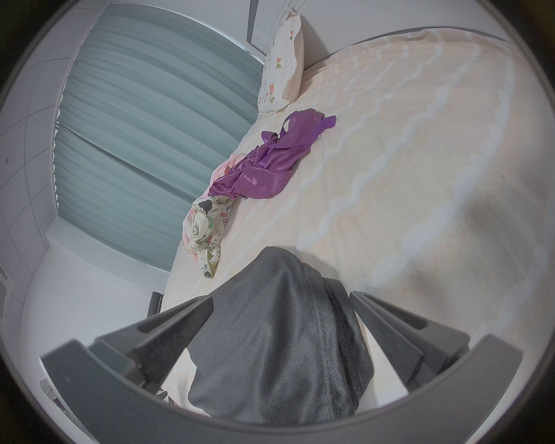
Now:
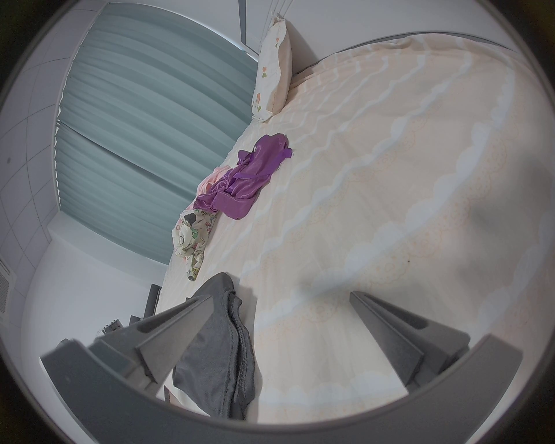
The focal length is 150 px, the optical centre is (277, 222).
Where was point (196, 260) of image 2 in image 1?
[212, 254]
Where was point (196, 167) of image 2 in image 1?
[199, 168]
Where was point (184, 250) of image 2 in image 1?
[197, 242]
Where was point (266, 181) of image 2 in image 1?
[306, 152]
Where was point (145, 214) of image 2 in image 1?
[145, 218]
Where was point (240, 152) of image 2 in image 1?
[264, 133]
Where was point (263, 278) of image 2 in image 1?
[340, 243]
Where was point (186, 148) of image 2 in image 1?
[188, 149]
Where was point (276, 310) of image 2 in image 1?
[377, 274]
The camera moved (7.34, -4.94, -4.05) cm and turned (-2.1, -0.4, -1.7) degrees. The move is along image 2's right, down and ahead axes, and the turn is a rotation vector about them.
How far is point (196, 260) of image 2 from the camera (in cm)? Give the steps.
Match in image 1: (212, 254)
Lens distortion: too large to triangulate
Depth by eye: about 40.5 cm
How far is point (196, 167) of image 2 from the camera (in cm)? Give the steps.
Match in image 1: (199, 168)
Lens distortion: too large to triangulate
Depth by eye: about 146.3 cm
